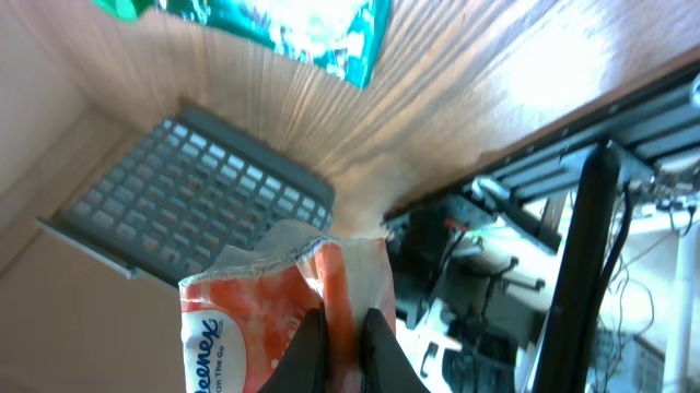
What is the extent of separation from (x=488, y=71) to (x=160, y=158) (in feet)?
1.65

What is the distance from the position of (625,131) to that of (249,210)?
1.602 ft

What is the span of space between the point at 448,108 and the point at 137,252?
0.46m

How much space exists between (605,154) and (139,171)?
0.59 metres

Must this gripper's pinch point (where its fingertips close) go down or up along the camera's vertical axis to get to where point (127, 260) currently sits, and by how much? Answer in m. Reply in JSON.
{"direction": "down", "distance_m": 0.057}

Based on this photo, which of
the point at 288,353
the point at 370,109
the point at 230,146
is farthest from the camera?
the point at 230,146

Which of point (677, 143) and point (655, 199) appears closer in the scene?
point (677, 143)

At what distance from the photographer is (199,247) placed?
0.53 meters

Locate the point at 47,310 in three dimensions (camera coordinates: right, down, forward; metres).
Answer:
(-0.666, 0.257, 0.783)

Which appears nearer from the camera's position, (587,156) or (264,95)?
(587,156)

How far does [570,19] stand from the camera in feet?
0.73

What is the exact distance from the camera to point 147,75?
0.59 meters

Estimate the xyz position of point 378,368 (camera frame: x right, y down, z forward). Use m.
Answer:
(0.006, 0.031, 0.063)

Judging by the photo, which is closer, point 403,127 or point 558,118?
point 558,118

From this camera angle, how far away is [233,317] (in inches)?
4.39

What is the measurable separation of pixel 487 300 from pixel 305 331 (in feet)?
9.58

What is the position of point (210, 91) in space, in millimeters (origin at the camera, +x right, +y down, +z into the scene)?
(-205, -158, 535)

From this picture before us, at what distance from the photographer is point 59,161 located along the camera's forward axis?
34.06 inches

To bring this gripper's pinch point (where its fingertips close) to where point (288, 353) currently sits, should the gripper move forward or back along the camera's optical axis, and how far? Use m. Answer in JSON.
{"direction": "back", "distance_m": 0.027}

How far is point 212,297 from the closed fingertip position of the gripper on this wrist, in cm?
4.7

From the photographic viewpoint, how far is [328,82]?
0.39m

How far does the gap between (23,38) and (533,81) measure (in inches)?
34.03

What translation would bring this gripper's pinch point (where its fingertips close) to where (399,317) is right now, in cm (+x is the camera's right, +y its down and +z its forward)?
(6.5, 11.3, 33.6)

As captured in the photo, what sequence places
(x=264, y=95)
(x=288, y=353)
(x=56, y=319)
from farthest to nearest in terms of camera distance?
(x=56, y=319)
(x=264, y=95)
(x=288, y=353)

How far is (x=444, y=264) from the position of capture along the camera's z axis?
453mm

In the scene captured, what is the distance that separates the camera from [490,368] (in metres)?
2.62

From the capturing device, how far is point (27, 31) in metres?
0.66
